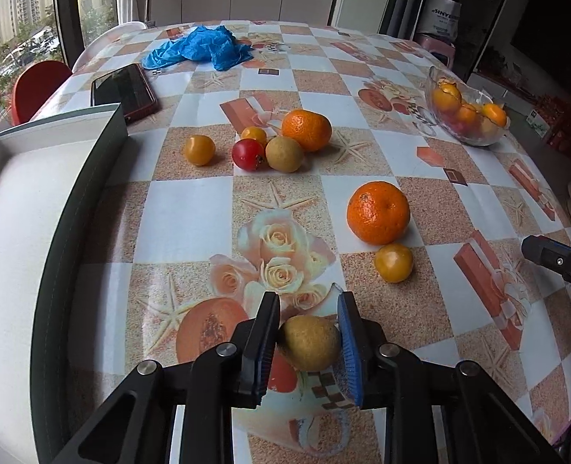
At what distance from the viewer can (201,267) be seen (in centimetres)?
14.5

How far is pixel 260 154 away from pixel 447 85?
0.782 ft

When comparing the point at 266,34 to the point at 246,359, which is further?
the point at 266,34

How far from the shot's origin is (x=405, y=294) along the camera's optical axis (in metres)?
0.15

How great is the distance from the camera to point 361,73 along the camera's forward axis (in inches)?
12.57

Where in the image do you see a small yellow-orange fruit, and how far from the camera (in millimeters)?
(393, 262), 138 millimeters

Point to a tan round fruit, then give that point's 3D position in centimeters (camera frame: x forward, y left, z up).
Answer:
[309, 343], at (10.0, -0.9, -4.5)

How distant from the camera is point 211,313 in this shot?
0.13 metres

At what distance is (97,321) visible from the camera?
11.9 cm

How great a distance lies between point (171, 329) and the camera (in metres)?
0.12

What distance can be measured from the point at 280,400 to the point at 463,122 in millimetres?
307

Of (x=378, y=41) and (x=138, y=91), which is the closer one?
(x=138, y=91)

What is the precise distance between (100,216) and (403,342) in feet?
0.70

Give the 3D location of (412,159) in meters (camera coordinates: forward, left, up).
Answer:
(0.219, -0.116, 0.068)

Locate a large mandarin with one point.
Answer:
(378, 212)

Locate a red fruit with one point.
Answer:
[249, 154]

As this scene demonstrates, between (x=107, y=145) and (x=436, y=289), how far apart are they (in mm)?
260

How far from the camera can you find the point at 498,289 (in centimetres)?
15.1

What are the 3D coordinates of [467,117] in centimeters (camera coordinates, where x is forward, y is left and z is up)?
(21.8, -19.4, 12.6)

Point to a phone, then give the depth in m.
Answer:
[122, 91], 0.236 m

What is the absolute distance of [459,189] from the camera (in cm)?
20.5

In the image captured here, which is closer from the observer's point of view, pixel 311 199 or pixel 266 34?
pixel 311 199
